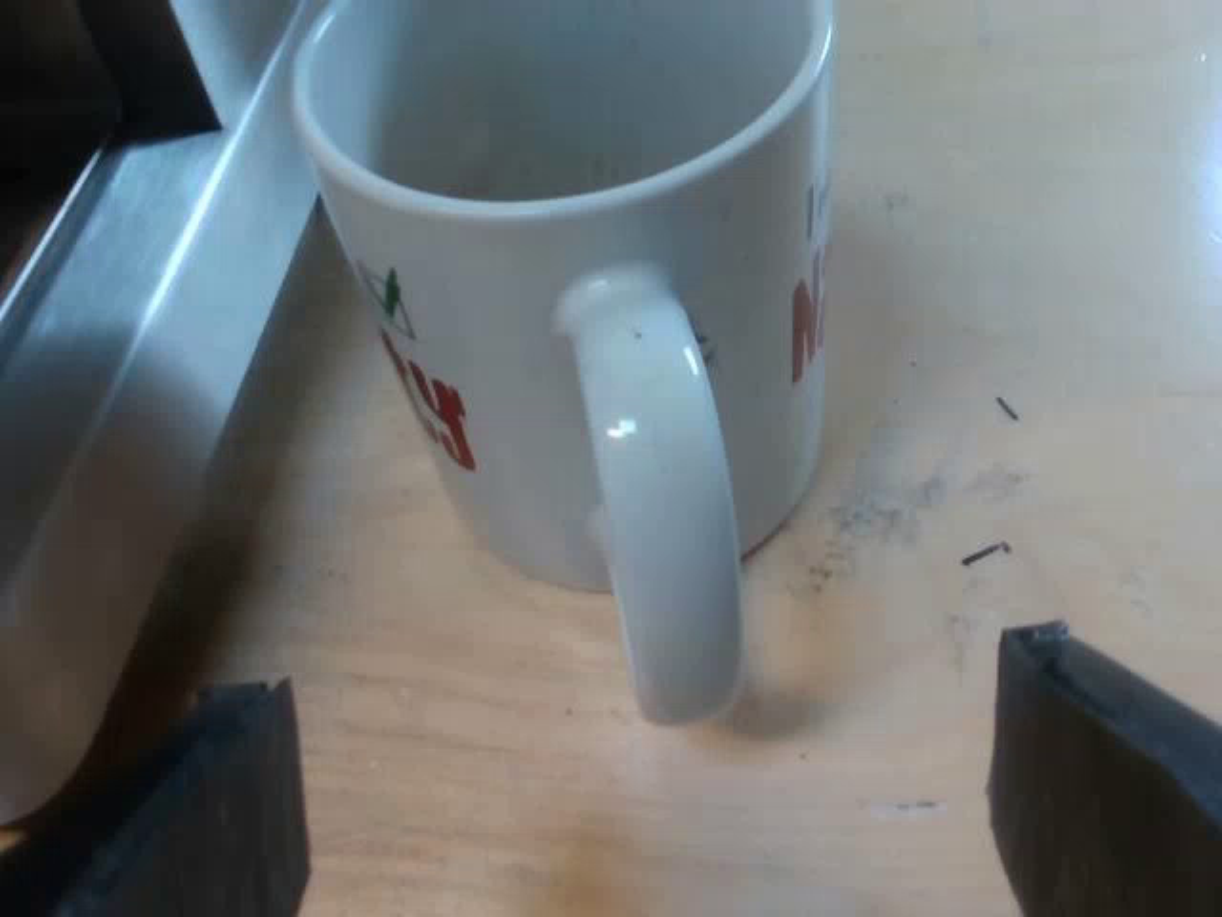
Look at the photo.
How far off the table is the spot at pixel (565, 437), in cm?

Approx. 4.8 centimeters.

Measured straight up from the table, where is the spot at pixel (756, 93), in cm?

Approx. 7.1 centimeters.

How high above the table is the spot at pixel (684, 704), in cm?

Approx. 3.5 centimeters.

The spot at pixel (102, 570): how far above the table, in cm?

Approx. 3.7 centimeters.

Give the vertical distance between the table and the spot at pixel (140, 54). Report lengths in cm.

Approx. 7.0 centimeters.

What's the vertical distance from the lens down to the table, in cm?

Approx. 19.3 centimeters.

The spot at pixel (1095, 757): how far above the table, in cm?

Approx. 10.7 centimeters.

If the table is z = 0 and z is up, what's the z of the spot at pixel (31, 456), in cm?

Approx. 5.3 centimeters.

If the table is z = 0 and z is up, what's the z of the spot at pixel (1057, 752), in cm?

Approx. 10.1 centimeters.

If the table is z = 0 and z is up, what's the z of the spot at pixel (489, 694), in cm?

Approx. 0.0 centimeters.

